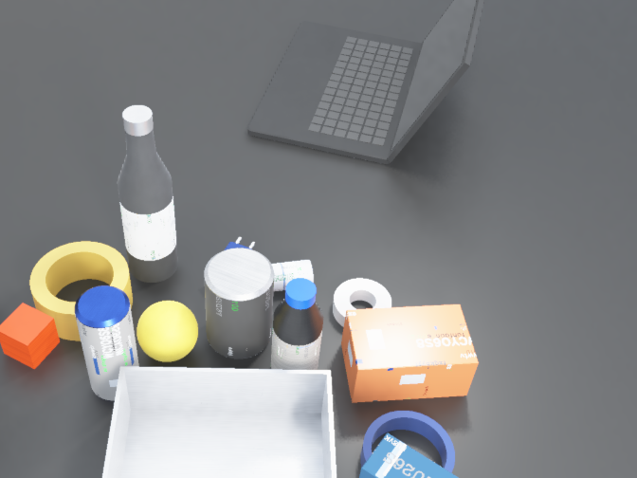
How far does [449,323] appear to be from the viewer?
0.89 m

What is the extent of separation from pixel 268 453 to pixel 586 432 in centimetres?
34.0

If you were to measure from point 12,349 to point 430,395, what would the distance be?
457mm

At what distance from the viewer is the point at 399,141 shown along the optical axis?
1.14 metres

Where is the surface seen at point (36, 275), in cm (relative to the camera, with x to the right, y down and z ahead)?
(-31.9, 4.1, 91.2)

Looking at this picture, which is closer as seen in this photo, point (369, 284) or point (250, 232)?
point (369, 284)

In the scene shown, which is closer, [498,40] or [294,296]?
[294,296]

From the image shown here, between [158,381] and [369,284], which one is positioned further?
[369,284]

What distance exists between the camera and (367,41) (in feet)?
4.46

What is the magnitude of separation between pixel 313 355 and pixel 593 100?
723 millimetres

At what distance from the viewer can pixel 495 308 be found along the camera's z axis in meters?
0.99

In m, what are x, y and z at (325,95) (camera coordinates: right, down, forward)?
(0.011, -0.219, 1.247)

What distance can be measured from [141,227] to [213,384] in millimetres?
205

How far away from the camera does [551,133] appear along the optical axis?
1241 mm

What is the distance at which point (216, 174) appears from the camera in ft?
3.69

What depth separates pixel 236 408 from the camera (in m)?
0.86

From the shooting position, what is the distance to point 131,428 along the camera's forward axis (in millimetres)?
838
